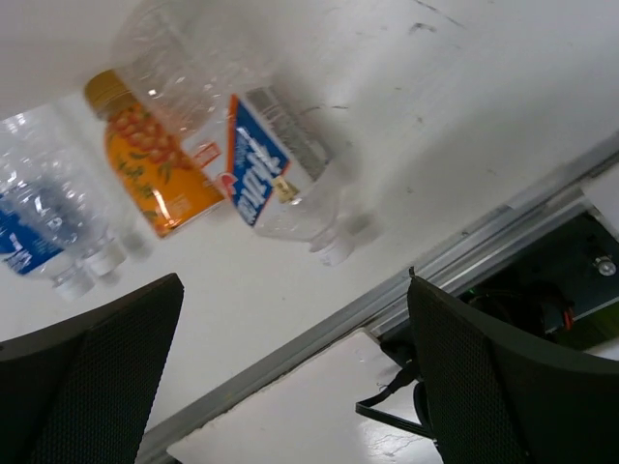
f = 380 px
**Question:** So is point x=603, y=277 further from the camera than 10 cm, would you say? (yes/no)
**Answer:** yes

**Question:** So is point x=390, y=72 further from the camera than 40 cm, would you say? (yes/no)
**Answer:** no

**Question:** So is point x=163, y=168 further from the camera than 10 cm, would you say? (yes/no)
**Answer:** yes

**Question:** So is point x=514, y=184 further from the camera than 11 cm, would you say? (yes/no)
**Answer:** yes

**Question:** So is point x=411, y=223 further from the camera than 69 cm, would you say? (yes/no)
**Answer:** no

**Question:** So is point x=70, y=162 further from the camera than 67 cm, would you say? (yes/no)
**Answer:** no

